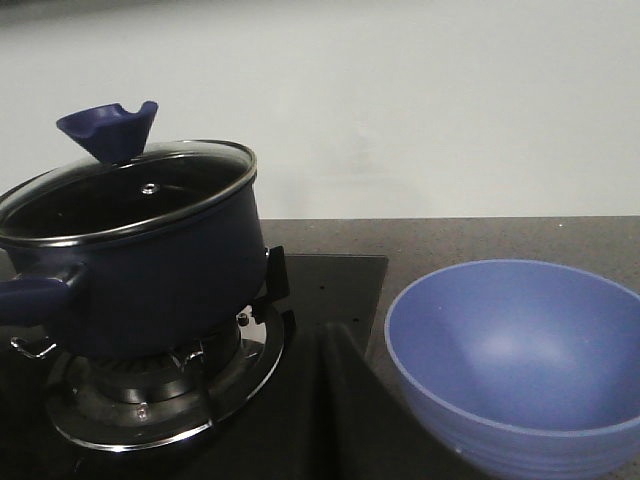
The point at (62, 273) is less than 52 centimetres from camera, true? Return JSON. -> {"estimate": true}
The point at (428, 446) is less than 3 centimetres from camera, true? Return JSON. -> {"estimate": false}
The point at (91, 129) is less than 60 centimetres from camera, true? Return JSON. -> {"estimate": true}
The point at (328, 204) is less than 20 centimetres from camera, true? Return JSON. -> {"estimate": false}
The point at (374, 448) is less than 4.4 centimetres from camera, true? Return JSON. -> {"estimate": false}
The point at (536, 378) is less than 14 centimetres from camera, true? Return JSON. -> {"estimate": false}
